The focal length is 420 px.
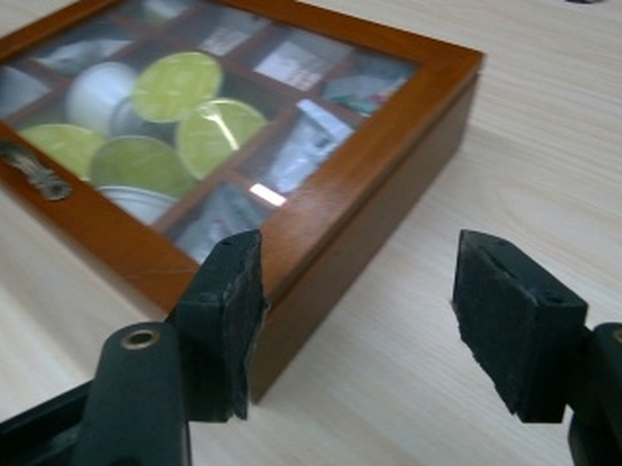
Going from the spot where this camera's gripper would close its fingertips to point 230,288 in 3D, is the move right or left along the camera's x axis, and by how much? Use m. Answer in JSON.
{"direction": "left", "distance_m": 0.026}

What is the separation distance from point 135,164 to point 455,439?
188 millimetres

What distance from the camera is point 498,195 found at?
0.240 m

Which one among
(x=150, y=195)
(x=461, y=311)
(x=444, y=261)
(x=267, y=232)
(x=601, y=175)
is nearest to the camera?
(x=461, y=311)

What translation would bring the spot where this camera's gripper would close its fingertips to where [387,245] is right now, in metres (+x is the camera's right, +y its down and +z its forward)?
(0.029, 0.000, 0.114)

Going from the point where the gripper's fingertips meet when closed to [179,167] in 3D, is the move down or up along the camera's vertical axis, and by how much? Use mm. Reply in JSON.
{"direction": "up", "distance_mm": 37}

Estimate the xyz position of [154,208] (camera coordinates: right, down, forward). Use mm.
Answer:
(-67, -10, 182)

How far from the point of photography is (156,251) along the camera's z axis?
15.8cm

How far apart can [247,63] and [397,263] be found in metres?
0.143

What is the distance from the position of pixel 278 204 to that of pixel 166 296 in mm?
59

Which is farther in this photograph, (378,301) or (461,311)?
(378,301)

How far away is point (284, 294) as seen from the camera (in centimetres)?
15.5

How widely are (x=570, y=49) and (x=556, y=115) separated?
0.083m

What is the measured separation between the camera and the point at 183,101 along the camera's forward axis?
232mm

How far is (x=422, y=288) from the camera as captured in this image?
21.0cm

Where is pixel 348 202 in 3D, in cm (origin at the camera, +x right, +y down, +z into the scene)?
(1.5, -1.2, 16.4)

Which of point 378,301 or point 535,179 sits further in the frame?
point 535,179

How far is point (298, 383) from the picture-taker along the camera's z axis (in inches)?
7.39

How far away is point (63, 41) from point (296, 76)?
0.161m

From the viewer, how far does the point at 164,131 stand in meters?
0.220

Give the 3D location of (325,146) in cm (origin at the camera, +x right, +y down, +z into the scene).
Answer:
(0.7, -4.0, 19.8)

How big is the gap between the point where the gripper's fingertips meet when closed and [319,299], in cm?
7.7

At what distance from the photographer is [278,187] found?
0.184 m

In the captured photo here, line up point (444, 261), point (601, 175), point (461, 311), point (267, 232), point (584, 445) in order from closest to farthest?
1. point (584, 445)
2. point (461, 311)
3. point (267, 232)
4. point (444, 261)
5. point (601, 175)

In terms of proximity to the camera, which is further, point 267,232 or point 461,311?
point 267,232

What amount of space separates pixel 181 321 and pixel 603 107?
0.313 metres

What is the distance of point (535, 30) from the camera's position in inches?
13.14
